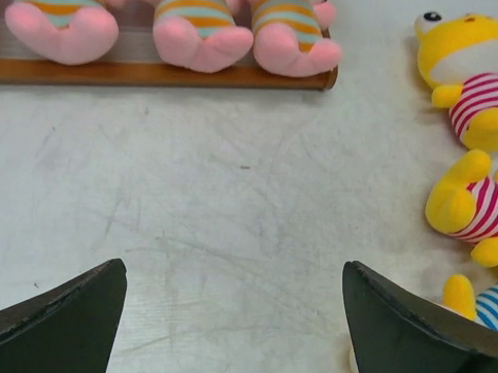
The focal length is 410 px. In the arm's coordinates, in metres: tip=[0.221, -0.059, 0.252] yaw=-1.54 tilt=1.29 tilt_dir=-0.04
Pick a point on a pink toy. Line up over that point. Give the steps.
Pink toy: pixel (197, 36)
Where the gripper would land: (187, 340)
Error right in the image: about -0.016 m, after correcting for the viewing angle (in raw pixels, the point is right of the landing spot)
Error up in the image: about 0.270 m
Image right, in the arm's axes = (cos(yaw), sin(yaw)) = (cos(-1.54), sin(-1.54)) = (0.031, -1.000)
Image up, in the arm's axes = (-sin(yaw), cos(yaw)) = (1.000, 0.031)
Move = error right * image right + error up * image up = -0.016 * (0.031, -1.000) + 0.270 * (1.000, 0.031) = (0.270, 0.024) m
Goal = tip + move = (0.221, -0.059) + (0.270, 0.024) = (0.491, -0.035) m
Length of the move = sqrt(0.270^2 + 0.024^2) = 0.271 m
Lined up before moving (within 0.02 m)? 0.271 >= 0.02, so no
